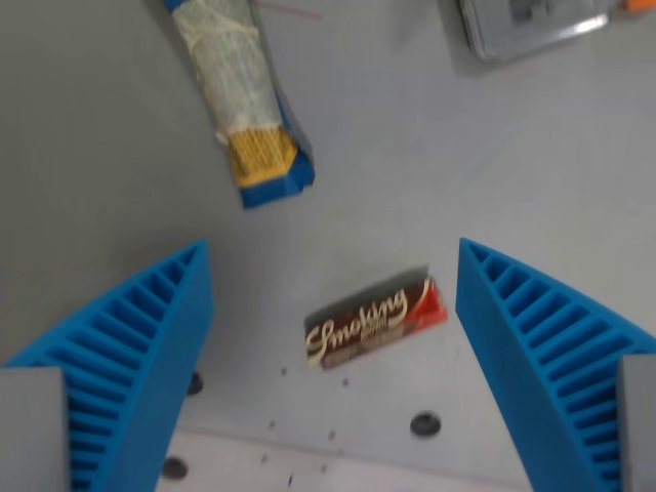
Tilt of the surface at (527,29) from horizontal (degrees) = 7
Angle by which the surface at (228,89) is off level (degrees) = 16
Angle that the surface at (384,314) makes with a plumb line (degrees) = 24
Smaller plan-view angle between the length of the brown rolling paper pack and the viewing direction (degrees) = 65
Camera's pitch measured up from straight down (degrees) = 21
